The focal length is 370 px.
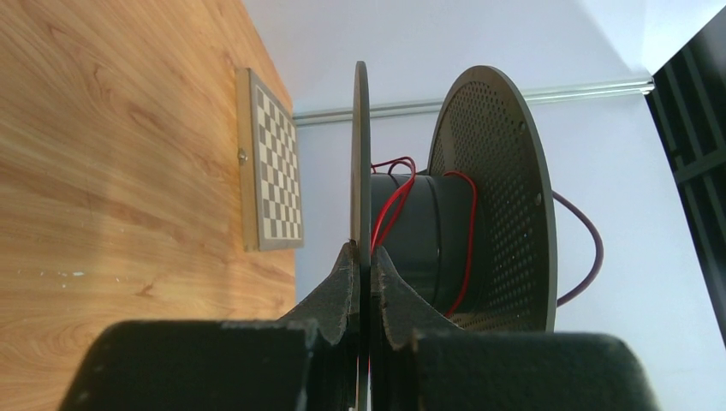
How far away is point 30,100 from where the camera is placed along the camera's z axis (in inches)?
9.13

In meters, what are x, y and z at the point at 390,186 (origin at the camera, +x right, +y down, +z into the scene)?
(0.013, -0.014, 0.221)

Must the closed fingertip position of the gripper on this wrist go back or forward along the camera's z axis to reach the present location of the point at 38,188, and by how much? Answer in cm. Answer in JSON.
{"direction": "forward", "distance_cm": 8.4}

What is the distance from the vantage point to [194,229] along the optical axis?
0.418 metres

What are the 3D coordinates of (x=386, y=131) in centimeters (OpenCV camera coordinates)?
(4.6, -20.8, 99.2)

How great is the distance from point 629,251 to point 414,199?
2.858 ft

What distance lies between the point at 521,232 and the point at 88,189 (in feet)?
0.979

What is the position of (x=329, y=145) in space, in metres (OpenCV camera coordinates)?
(-0.108, -0.169, 0.993)

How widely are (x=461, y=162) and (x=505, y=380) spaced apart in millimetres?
196

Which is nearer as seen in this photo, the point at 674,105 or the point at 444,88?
the point at 444,88

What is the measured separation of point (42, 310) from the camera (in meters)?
0.228

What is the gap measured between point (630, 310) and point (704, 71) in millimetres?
2064

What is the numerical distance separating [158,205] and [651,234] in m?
1.009

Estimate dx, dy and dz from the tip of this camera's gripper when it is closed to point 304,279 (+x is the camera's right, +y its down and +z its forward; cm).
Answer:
(-15.7, 15.4, 75.1)

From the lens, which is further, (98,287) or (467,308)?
(98,287)

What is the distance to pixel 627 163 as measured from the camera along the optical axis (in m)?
0.912

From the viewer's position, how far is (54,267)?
238 millimetres

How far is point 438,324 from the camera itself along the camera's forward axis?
3.01 inches

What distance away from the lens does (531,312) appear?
13.7 cm

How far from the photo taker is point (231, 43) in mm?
572

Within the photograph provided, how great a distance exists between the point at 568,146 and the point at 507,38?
331 mm

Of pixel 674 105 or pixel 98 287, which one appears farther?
pixel 674 105

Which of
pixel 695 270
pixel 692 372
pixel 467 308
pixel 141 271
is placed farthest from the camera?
pixel 695 270

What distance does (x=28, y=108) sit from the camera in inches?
9.08

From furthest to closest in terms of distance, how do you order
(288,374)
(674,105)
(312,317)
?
(674,105) → (312,317) → (288,374)

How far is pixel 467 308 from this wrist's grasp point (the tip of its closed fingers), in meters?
0.081

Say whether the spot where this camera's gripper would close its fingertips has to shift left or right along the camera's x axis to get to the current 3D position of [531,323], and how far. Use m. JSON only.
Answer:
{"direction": "right", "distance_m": 0.061}
